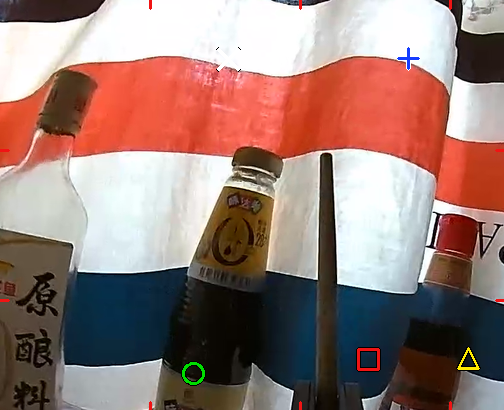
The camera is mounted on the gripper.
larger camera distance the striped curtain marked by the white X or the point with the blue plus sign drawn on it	The striped curtain marked by the white X.
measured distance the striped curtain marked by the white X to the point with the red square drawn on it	218 millimetres.
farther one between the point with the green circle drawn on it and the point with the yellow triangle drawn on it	The point with the yellow triangle drawn on it.
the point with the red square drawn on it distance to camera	205 millimetres.
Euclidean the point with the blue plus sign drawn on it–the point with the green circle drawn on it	236 millimetres.
